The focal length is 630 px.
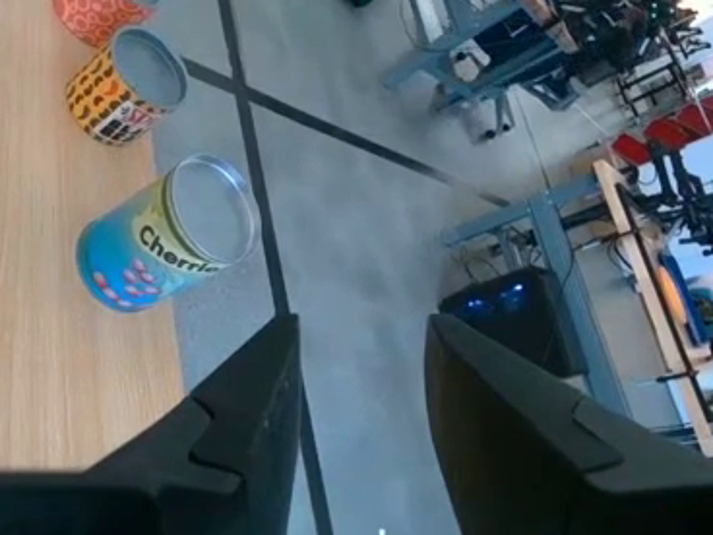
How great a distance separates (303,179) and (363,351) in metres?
0.737

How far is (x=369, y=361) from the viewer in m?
2.478

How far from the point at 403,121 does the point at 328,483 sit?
2221mm

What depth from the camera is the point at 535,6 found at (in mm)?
2991

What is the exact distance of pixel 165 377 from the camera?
0.402 m

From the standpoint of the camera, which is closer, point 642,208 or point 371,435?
point 371,435

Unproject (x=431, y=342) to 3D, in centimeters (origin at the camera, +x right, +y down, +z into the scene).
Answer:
(1.1, 1.2, 10.0)

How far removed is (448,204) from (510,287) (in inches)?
33.90

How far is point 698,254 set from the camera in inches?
162.36

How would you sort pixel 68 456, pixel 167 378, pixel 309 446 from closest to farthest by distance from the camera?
pixel 68 456
pixel 167 378
pixel 309 446

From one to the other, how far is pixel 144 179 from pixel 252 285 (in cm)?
163.0

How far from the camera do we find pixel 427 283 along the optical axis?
312.0cm

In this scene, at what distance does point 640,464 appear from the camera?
63 millimetres

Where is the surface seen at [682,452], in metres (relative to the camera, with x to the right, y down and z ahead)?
(0.033, 0.019, 0.067)

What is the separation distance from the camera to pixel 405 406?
8.456 ft

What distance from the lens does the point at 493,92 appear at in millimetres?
3820

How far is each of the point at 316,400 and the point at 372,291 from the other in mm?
682

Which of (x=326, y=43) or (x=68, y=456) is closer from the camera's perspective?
(x=68, y=456)

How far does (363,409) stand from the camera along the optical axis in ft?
7.645

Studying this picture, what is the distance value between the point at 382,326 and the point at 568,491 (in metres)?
2.601

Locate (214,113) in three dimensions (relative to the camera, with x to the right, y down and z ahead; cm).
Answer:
(-52.5, -56.4, 221.7)

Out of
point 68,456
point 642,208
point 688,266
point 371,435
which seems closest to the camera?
point 68,456

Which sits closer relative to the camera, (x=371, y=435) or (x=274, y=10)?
(x=371, y=435)
